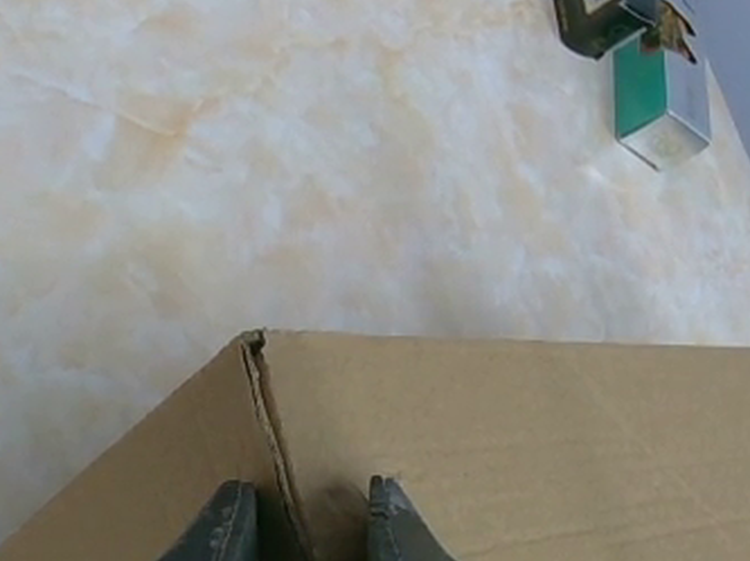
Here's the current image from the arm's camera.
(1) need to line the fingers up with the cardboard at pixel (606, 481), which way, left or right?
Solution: right
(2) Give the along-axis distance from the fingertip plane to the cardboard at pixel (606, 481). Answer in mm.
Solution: about 27 mm
